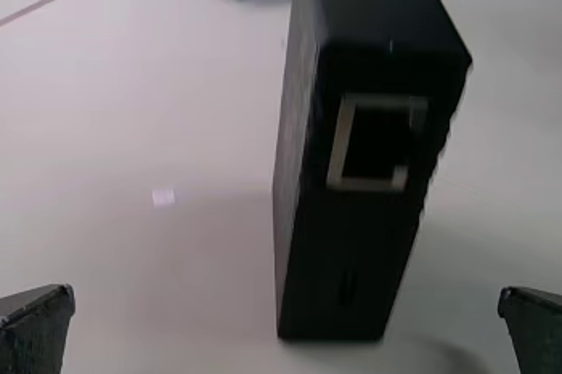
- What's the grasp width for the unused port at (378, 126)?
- approximately 11 millimetres
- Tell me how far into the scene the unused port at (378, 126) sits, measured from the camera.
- approximately 84 millimetres
